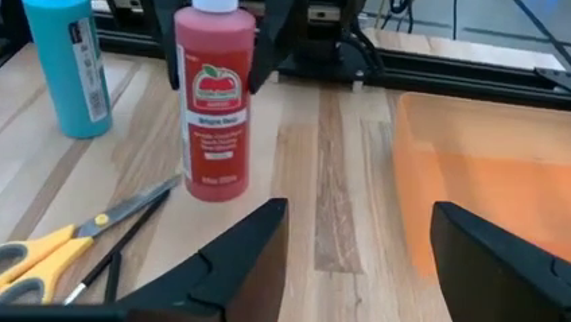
Is distance camera to the surface at <310, 225> smaller than 17 cm? Write 1 for yes and 0 for no. -> 0
Please tell me the depth of the surface at <127, 143> as seen from the camera. Answer in cm. -> Roughly 44.2 cm from the viewpoint.
Quick one: depth of the surface at <504, 194> in cm? -> 43.7 cm from the camera.
